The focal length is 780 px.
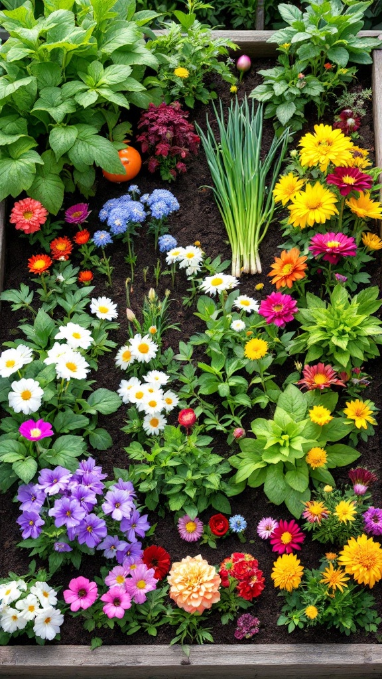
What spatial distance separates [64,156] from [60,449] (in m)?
1.14

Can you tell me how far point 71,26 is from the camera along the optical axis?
2.83 metres

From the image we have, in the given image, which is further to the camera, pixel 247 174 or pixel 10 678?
pixel 247 174

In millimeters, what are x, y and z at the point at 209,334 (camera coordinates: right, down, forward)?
(66, -17, 2703)

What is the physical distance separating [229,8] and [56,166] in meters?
1.48

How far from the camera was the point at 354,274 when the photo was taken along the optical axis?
284 centimetres

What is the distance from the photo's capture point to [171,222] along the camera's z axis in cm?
307

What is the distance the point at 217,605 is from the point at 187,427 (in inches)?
22.0

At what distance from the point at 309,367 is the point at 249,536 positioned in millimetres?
587

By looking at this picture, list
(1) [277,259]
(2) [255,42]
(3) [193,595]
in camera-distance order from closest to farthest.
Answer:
(3) [193,595] → (1) [277,259] → (2) [255,42]

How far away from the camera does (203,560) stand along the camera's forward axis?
238 cm

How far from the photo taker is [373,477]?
2473 millimetres

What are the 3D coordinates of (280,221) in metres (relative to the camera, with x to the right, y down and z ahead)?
(0.34, -0.45, 2.97)

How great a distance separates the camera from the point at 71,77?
2.96 meters

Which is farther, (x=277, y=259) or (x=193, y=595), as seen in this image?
(x=277, y=259)

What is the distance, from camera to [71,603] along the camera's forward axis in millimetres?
2338

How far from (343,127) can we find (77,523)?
5.84 feet

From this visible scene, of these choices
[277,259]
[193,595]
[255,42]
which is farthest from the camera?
[255,42]

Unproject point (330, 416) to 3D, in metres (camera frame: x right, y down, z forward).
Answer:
(0.45, 0.25, 2.49)

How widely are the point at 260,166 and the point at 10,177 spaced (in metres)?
0.98

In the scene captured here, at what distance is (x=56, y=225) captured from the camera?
9.90 ft

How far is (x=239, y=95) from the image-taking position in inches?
130

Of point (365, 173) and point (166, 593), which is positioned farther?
point (365, 173)
